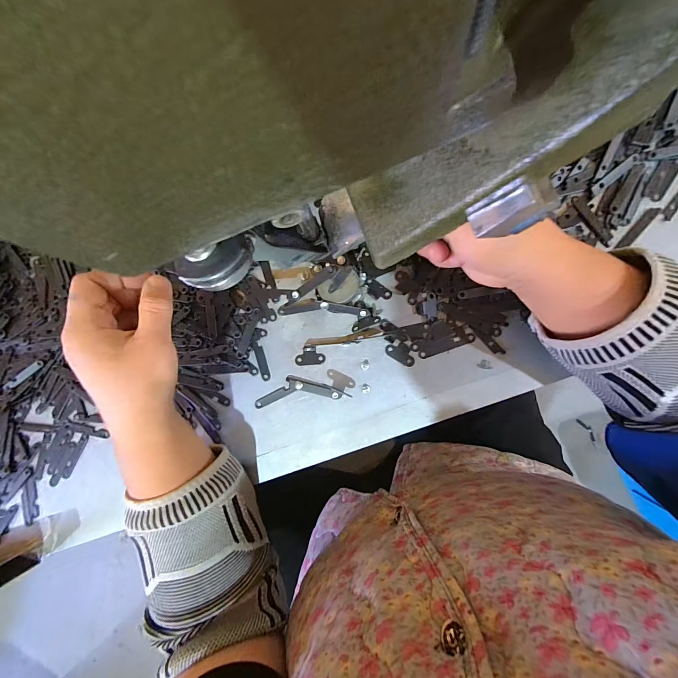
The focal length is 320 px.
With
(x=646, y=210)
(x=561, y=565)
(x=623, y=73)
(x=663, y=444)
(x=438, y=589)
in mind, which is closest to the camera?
(x=623, y=73)

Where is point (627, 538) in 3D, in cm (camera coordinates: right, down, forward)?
(16.5, 11.4, 18.3)

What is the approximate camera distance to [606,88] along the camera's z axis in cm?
6.9

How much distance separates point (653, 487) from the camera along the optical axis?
23.7 cm

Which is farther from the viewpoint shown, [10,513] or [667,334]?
[10,513]

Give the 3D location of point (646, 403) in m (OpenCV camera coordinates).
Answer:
(0.216, 0.045, 0.224)

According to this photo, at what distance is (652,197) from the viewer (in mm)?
283

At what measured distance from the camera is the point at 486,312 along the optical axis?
0.290 metres

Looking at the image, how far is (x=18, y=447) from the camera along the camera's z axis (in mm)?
342

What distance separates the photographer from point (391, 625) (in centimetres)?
19.6

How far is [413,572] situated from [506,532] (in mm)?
70

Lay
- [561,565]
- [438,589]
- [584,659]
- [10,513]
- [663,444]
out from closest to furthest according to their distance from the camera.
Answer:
[584,659], [561,565], [438,589], [663,444], [10,513]

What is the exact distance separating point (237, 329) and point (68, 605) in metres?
1.708

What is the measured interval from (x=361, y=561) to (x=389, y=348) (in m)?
0.178

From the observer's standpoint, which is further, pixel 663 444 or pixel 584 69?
pixel 663 444

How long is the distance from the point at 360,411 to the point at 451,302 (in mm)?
132

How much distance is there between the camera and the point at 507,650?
0.173 m

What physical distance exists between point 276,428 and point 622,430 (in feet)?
0.966

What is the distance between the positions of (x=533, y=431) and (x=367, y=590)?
33.6 centimetres

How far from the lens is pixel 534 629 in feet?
0.550

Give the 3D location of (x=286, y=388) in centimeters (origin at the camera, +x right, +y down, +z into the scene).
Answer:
(-5.1, 4.8, 31.1)

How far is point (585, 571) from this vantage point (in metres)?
0.170

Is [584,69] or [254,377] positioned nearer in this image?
[584,69]
